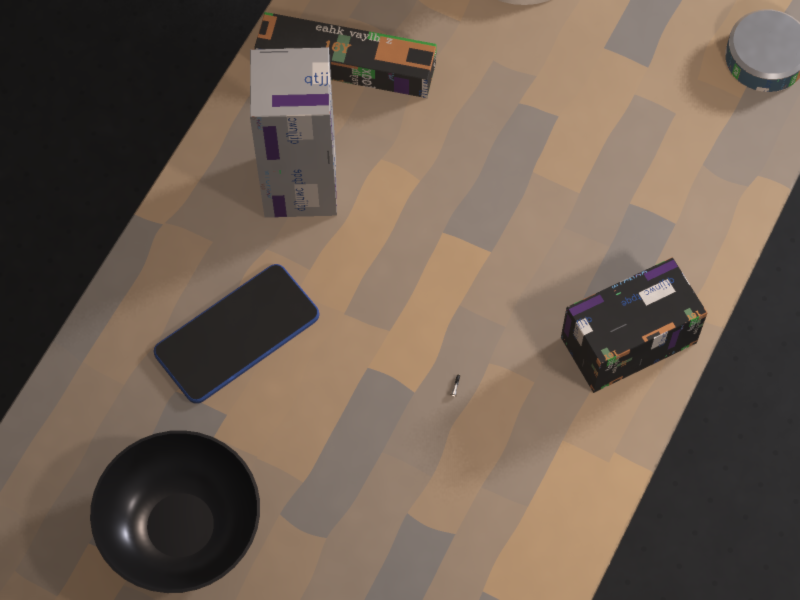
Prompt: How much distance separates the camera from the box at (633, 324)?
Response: around 182 cm

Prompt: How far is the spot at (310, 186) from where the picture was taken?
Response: around 190 cm

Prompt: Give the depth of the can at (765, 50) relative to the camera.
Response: around 200 cm

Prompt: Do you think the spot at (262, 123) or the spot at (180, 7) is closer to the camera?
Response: the spot at (262, 123)

